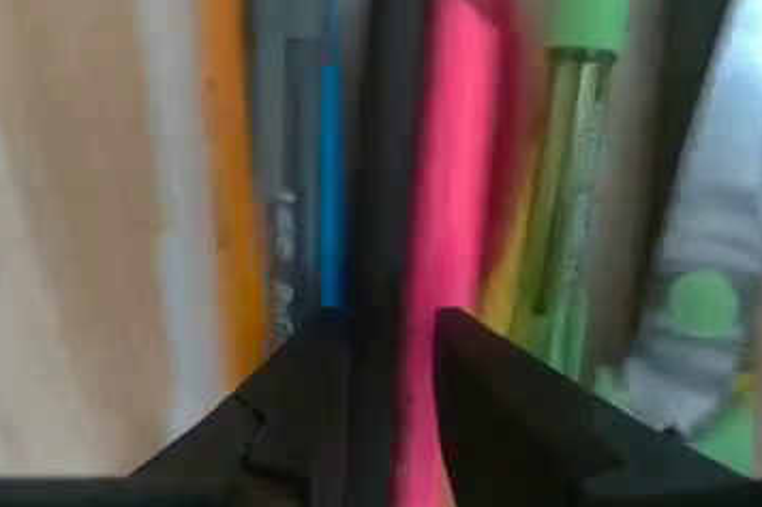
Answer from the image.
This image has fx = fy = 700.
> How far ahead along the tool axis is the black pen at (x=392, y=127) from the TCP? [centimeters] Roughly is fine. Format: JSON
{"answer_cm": 1}
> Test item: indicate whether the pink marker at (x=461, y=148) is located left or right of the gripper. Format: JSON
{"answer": "right"}
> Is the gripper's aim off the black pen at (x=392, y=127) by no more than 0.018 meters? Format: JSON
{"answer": false}
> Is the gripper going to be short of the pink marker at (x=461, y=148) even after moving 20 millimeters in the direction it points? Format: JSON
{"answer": false}
